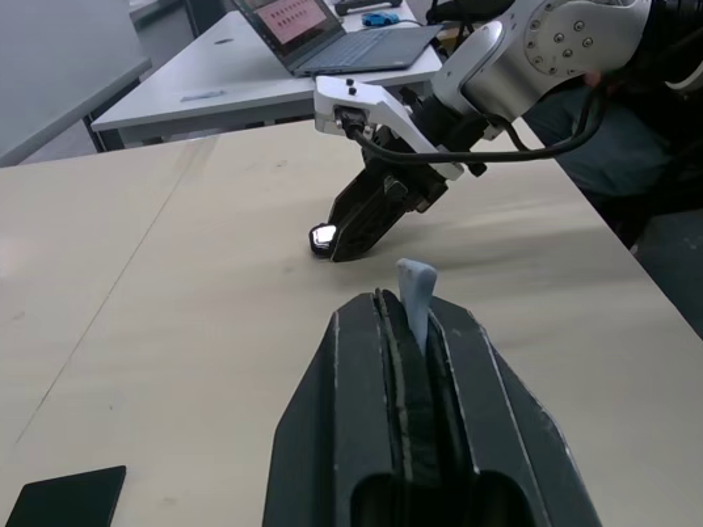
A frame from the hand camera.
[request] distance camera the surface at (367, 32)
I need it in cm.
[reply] The camera is 115.6 cm from the surface at (367, 32).
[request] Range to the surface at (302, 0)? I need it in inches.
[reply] The surface at (302, 0) sits about 43.6 in away.
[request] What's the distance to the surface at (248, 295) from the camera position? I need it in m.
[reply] Estimated at 0.385 m.
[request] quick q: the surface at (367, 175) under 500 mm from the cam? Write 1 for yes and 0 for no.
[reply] 1
